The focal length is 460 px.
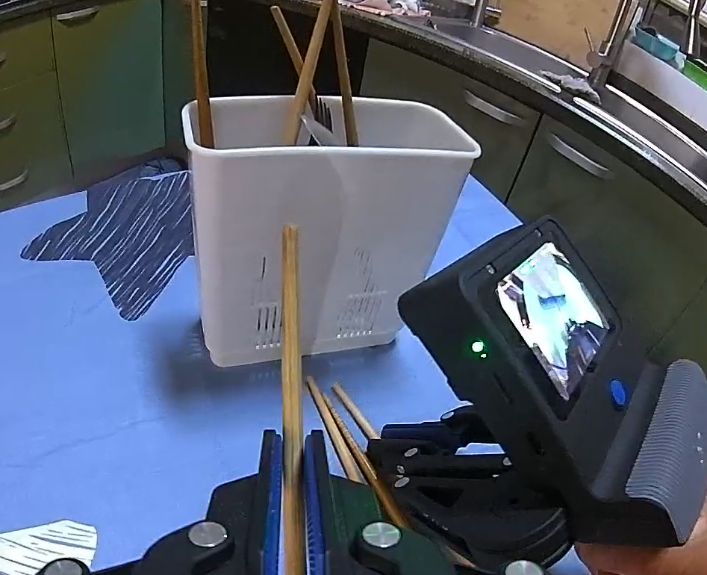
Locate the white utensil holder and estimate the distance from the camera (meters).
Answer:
[332, 233], 0.228 meters

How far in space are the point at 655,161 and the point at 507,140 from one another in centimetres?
28.4

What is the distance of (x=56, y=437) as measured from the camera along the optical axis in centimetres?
22.2

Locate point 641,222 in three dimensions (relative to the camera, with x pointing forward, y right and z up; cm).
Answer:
(67.7, 50.1, 12.3)

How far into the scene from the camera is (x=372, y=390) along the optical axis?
29.8 centimetres

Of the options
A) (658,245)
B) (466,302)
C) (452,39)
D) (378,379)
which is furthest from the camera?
(452,39)

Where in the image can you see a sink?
(667,138)

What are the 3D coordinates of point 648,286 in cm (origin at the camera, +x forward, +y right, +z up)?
(71.2, 53.9, 1.6)

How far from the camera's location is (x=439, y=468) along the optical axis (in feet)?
0.617

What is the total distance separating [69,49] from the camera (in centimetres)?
111.2

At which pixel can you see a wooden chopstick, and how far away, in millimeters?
[291, 330], 150 millimeters

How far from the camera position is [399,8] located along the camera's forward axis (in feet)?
3.267

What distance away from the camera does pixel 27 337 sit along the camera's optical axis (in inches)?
10.49

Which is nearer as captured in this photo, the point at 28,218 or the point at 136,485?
the point at 136,485

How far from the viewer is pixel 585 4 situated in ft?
3.181

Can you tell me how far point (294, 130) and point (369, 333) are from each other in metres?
0.143

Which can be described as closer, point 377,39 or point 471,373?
point 471,373

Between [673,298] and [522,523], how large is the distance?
2.517ft

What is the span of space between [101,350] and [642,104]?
1.267 metres

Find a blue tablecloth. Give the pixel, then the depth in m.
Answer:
(56, 382), 0.248 m

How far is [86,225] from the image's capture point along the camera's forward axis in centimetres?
35.9
